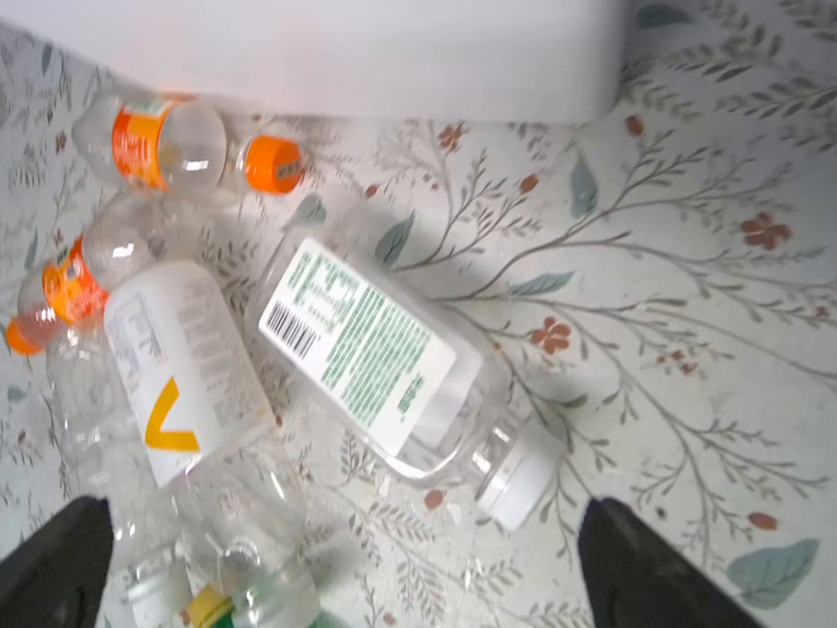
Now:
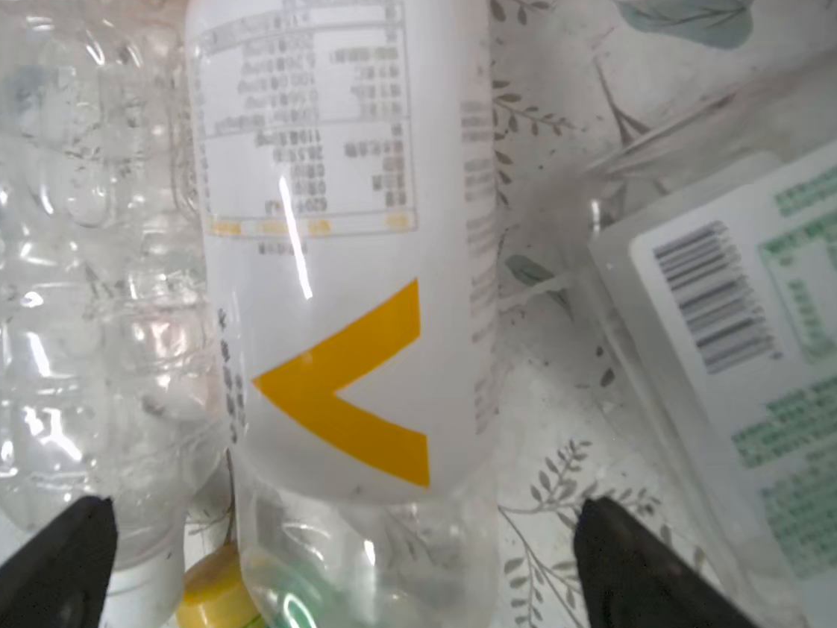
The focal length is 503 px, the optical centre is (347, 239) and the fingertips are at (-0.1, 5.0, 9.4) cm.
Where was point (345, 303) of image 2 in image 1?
[154, 395]
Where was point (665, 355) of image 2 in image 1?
[288, 360]
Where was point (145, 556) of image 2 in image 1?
[153, 568]
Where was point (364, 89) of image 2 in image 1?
[138, 326]
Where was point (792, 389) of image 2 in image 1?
[331, 348]
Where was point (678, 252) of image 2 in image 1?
[272, 319]
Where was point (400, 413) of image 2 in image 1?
[181, 427]
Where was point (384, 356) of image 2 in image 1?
[169, 408]
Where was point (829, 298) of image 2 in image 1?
[322, 307]
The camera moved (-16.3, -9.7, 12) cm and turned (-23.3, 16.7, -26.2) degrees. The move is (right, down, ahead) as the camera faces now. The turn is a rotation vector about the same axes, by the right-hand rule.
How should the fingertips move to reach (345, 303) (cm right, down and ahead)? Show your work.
Same point in image 1: (154, 395)
Lens distortion: small
With the camera's turn undone = (154, 395) rotated by (23.3, -16.7, 26.2) degrees = (-48, 43)
Shift in x = -48 − 345 = -393 px
Pixels from centre = -48 − 347 = -395 px
Depth = (focal length × move right − pixels from centre × move ahead) / shift = (503 × (-16.3) − (-395) × 12) / (-393) = (-8198.9 − (-4740)) / (-393) = -3458.9 / (-393) = 8.8 cm
Right of the camera = (x − centre x) × depth / focal length = (345 − 347) × 8.8 / 503 = 0.0 cm
Down from the camera = (y − centre y) × depth / focal length = (303 − 239) × 8.8 / 503 = 1.1 cm
From the fingertips = (right, down, depth) − fingertips = (0.0, 1.1, 8.8) − (-0.1, 5.0, 9.4) = (0.1, -3.9, -0.6) cm
Would the fingertips close on that exact spot? no
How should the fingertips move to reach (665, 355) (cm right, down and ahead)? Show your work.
Same point in image 1: (288, 360)
Lens distortion: small
With the camera's turn undone = (288, 360) rotated by (23.3, -16.7, 26.2) degrees = (129, 81)
Shift in x = 129 − 665 = -536 px
Pixels from centre = 129 − 347 = -218 px
Depth = (focal length × move right − pixels from centre × move ahead) / shift = (503 × (-16.3) − (-218) × 12) / (-536) = (-8198.9 − (-2616)) / (-536) = -5582.9 / (-536) = 10.4 cm
Right of the camera = (x − centre x) × depth / focal length = (665 − 347) × 10.4 / 503 = 6.6 cm
Down from the camera = (y − centre y) × depth / focal length = (355 − 239) × 10.4 / 503 = 2.4 cm
From the fingertips = (right, down, depth) − fingertips = (6.6, 2.4, 10.4) − (-0.1, 5.0, 9.4) = (6.7, -2.6, 1.0) cm
Would the fingertips close on that exact spot? no
